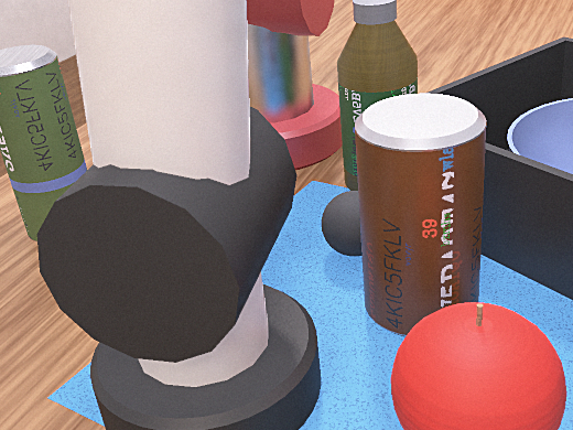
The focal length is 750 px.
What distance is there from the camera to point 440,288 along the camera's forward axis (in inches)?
15.41

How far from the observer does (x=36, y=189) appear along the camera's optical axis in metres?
0.515

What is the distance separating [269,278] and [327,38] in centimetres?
50.5

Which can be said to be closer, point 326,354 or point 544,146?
point 326,354

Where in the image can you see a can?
[420, 205]

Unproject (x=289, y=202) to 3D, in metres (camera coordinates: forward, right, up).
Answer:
(0.365, 0.001, 0.006)

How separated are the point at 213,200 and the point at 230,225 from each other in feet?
0.040

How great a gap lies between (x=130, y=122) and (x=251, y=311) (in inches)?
4.38

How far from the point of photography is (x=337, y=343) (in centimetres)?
41.7

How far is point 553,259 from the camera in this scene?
1.410 feet

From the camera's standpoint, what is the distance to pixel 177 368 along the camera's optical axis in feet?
1.127

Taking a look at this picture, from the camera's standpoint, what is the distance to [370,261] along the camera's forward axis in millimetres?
404

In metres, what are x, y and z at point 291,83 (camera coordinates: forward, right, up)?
(0.599, 0.004, 0.105)

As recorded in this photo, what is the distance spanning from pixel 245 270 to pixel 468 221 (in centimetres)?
13.8

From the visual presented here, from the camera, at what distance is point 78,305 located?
0.318m

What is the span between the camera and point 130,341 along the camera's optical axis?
32.1 cm

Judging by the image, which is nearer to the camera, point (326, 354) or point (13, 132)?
point (326, 354)
